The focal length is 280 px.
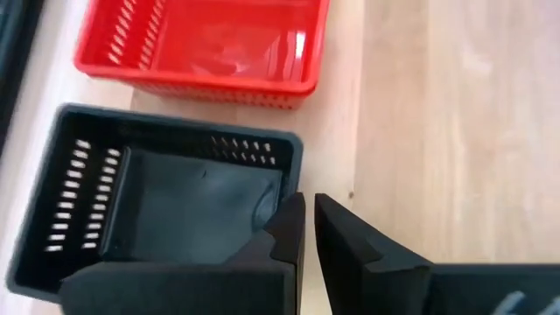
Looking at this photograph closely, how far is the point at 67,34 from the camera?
0.844 feet

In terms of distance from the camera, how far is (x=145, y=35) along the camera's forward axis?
22.0 centimetres

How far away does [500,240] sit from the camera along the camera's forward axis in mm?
181

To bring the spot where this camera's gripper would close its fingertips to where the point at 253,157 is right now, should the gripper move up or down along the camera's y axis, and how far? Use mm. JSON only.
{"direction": "up", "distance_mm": 21}

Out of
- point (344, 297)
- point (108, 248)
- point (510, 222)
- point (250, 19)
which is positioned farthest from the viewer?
point (250, 19)

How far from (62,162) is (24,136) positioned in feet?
0.354

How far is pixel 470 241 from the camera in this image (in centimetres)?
18.3

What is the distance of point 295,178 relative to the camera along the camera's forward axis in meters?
0.148

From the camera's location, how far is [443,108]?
20.2 cm

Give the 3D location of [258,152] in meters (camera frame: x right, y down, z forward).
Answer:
(-0.015, -0.005, 0.177)

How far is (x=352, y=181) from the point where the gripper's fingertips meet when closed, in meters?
0.099

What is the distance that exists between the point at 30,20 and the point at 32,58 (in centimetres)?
3.5

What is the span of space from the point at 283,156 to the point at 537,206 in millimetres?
169

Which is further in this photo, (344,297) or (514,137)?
(514,137)

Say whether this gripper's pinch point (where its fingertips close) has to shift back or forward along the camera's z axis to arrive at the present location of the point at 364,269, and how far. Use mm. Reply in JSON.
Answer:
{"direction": "back", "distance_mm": 52}

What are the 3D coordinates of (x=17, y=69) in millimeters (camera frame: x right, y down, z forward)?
(-235, -81, 250)

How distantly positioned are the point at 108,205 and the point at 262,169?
11.8cm

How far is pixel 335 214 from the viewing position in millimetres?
85

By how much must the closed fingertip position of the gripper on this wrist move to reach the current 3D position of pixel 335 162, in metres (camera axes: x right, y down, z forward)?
(0.028, -0.018, 0.095)

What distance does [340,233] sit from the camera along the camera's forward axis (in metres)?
0.073

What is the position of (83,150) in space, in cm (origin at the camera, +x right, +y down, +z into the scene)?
(-13.2, -0.6, 18.6)

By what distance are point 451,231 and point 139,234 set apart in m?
0.218

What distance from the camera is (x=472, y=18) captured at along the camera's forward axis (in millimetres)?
213

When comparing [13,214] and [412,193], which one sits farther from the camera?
[13,214]

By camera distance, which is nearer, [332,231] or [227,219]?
[332,231]

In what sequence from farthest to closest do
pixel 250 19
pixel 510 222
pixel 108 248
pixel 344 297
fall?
pixel 250 19 > pixel 108 248 > pixel 510 222 > pixel 344 297

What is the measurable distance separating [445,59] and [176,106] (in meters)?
0.211
